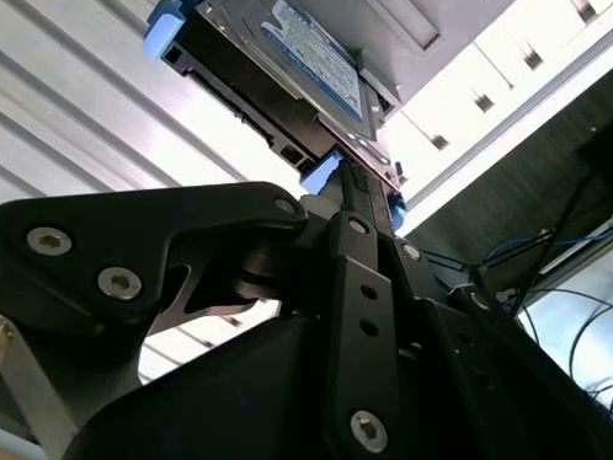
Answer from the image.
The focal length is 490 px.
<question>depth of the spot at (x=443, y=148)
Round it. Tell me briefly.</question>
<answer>Looks like 0.35 metres.</answer>
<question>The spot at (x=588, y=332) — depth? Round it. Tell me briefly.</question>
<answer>Its depth is about 1.37 metres.</answer>
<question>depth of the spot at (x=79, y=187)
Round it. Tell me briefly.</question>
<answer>0.37 metres from the camera.</answer>
